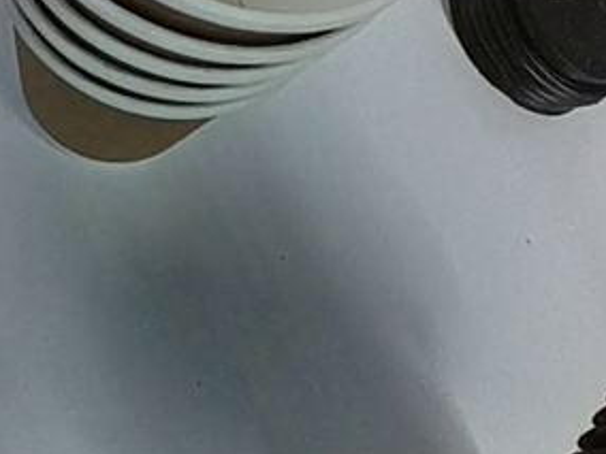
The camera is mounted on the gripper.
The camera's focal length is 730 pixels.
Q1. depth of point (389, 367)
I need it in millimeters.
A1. 277 millimeters

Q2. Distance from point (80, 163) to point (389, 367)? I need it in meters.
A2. 0.139 meters

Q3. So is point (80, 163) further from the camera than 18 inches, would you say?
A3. No

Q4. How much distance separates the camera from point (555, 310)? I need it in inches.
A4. 12.5 inches

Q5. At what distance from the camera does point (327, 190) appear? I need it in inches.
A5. 11.1 inches

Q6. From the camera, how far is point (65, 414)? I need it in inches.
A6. 8.8 inches

